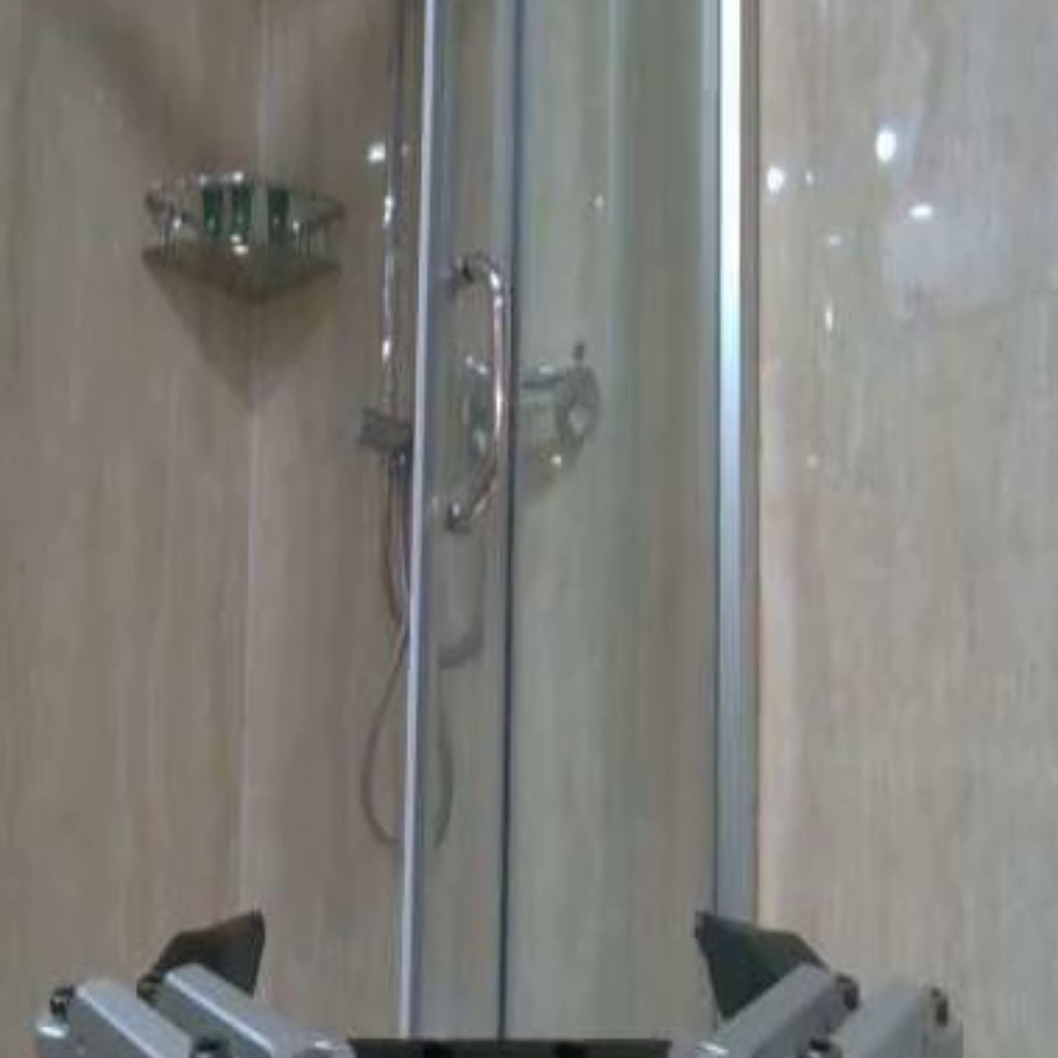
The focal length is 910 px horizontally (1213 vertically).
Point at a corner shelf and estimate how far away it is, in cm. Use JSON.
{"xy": [244, 233], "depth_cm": 144.9}
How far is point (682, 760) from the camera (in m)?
1.022
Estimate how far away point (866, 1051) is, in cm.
13.9
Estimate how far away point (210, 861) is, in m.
1.485
